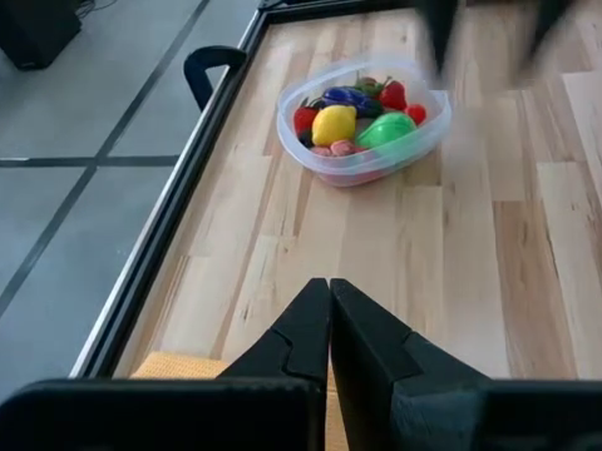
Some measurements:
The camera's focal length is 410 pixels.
[request] how far is the tan-orange cloth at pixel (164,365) in front of gripper along the direction its pointing
[reply] 0.182m
[request] How far sideways must you move the gripper to be aligned with the tan-orange cloth?
[reply] left by 0.121m
